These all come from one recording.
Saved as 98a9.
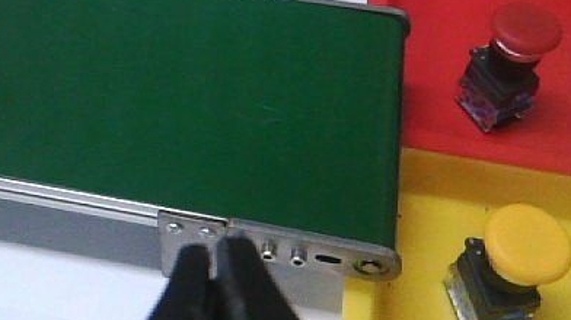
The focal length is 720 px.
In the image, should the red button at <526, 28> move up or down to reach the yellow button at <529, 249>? down
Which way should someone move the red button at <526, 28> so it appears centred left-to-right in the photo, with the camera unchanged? left
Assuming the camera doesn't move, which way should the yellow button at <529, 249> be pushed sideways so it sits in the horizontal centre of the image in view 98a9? left
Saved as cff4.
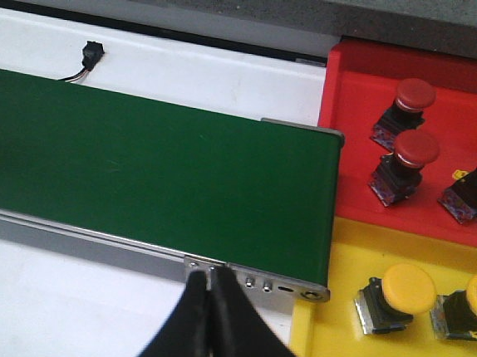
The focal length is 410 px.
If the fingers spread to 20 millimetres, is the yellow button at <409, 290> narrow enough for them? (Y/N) N
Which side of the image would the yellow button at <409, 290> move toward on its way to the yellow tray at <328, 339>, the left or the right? left
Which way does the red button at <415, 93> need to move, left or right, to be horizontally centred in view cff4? left
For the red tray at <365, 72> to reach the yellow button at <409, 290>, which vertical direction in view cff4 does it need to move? down
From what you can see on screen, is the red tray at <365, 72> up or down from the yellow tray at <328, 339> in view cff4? up
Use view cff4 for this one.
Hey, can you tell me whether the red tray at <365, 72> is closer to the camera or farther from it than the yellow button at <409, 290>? farther
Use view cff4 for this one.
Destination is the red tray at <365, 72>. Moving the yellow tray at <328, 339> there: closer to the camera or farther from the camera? farther
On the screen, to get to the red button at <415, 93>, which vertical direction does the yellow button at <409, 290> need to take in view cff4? up
